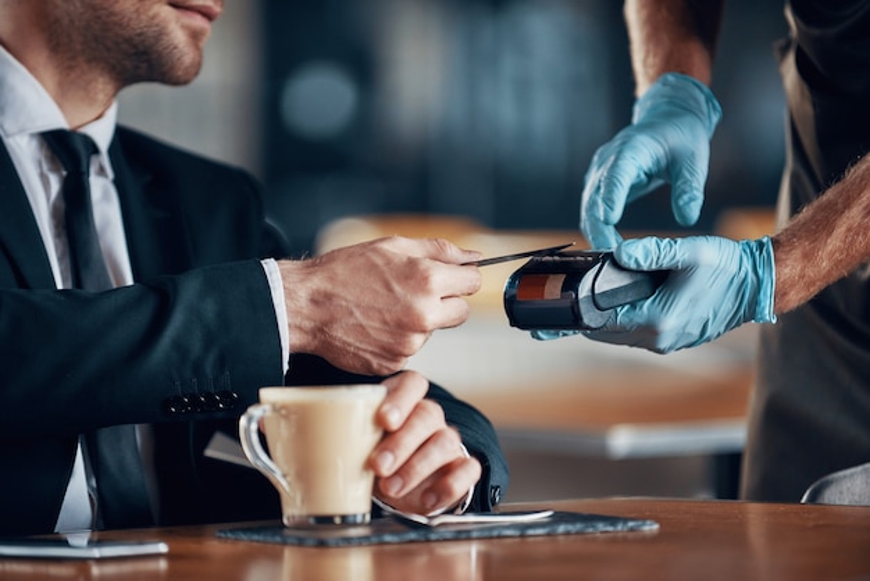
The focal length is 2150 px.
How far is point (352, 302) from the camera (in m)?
1.515
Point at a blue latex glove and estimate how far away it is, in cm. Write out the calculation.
Pixel: (694, 291)
Opposite edges: (584, 331), (773, 266)
Span in pixels = sqrt((773 - 584)^2 + (331 - 266)^2) = 200 px
True span: about 15.0 cm
Depth = focal length * true span / span in pixels = 2150 * 15.0 / 200 = 161.2 cm
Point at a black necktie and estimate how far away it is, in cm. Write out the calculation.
Pixel: (93, 277)
Opposite edges: (68, 132), (127, 524)
Span in pixels = sqrt((127 - 68)^2 + (524 - 132)^2) = 396 px
True span: about 30.8 cm
Depth = focal length * true span / span in pixels = 2150 * 30.8 / 396 = 167.2 cm
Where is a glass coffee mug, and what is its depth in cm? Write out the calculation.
Pixel: (317, 449)
Opposite edges: (295, 387), (341, 523)
Span in pixels = sqrt((341 - 295)^2 + (523 - 387)^2) = 144 px
True span: about 8.9 cm
Depth = focal length * true span / span in pixels = 2150 * 8.9 / 144 = 132.9 cm
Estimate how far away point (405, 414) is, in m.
1.373
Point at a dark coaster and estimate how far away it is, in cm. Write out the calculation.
Pixel: (434, 533)
Opposite edges: (221, 537), (655, 524)
Span in pixels = sqrt((655 - 221)^2 + (537 - 524)^2) = 434 px
True span: about 26.5 cm
Depth = focal length * true span / span in pixels = 2150 * 26.5 / 434 = 131.3 cm
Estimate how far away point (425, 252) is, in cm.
150.9
